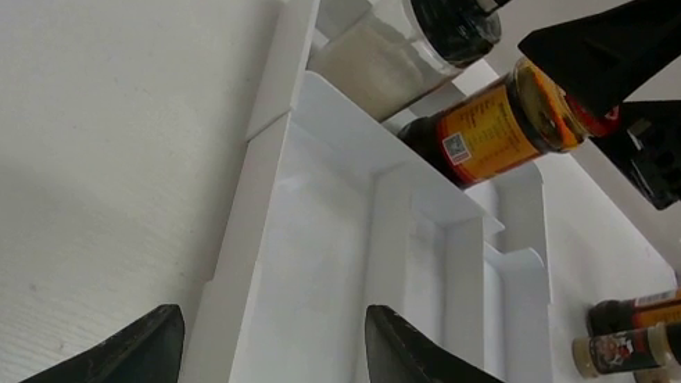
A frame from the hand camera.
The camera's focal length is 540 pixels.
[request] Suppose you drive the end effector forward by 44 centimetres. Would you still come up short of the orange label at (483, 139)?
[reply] no
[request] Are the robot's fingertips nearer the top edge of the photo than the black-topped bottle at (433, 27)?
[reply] no
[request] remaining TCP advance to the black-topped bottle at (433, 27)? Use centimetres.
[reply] around 19.9 centimetres
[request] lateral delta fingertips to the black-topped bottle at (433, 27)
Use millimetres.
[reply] right by 83 millimetres
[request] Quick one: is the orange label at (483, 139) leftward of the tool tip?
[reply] no
